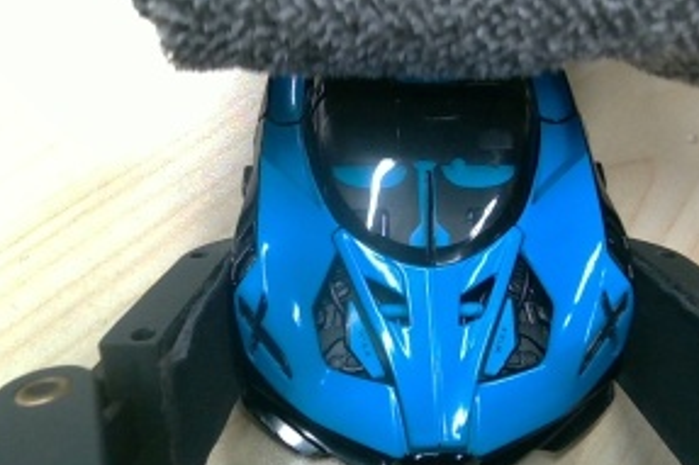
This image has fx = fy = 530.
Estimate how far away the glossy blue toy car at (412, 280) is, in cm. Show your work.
Real span ≈ 5.8 cm
Opposite edges: (235, 284), (629, 277)
Span in the image = √((629 − 235)² + (284 − 277)²) = 394 px
Depth = focal length × real span ÷ span in the image = 530 × 5.8 ÷ 394 = 7.8 cm
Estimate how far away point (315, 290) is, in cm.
7.7
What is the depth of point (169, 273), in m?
0.079
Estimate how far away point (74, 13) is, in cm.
15.5
